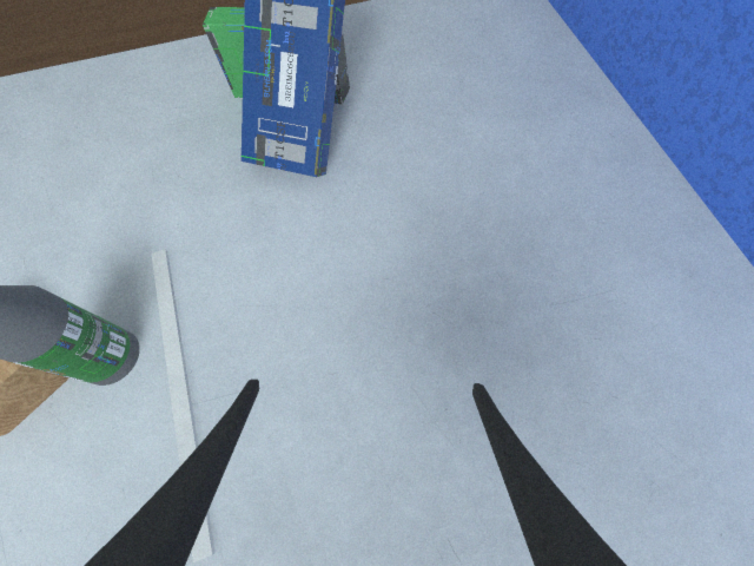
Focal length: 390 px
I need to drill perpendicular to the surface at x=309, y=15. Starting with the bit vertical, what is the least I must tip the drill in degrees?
About 47 degrees.
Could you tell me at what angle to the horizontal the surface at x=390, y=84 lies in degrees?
About 0 degrees.
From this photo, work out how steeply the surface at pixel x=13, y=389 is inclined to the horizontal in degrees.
About 90 degrees.
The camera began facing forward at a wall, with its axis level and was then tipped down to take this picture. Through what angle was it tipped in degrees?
About 65 degrees.
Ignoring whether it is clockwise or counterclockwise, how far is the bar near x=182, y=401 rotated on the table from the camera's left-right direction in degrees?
About 70 degrees.
